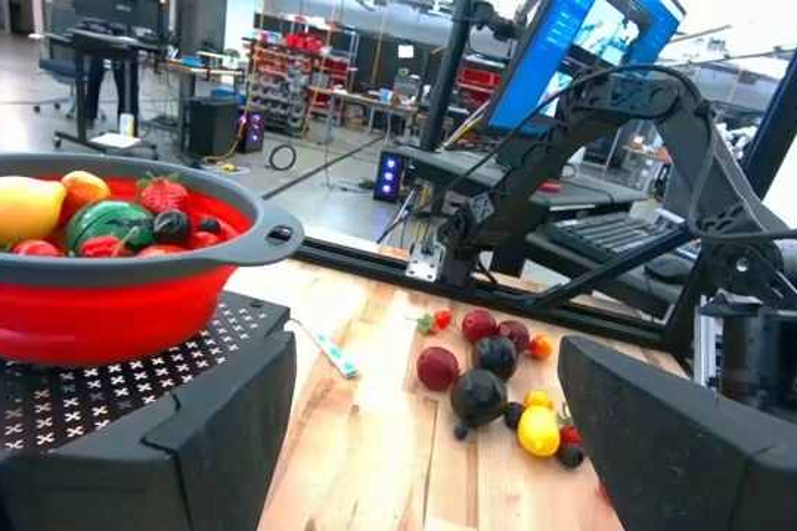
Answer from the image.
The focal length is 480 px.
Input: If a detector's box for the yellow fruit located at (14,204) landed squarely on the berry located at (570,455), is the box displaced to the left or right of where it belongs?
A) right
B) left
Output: A
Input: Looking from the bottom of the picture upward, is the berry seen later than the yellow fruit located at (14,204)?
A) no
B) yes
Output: A
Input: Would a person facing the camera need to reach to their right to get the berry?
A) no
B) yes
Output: A
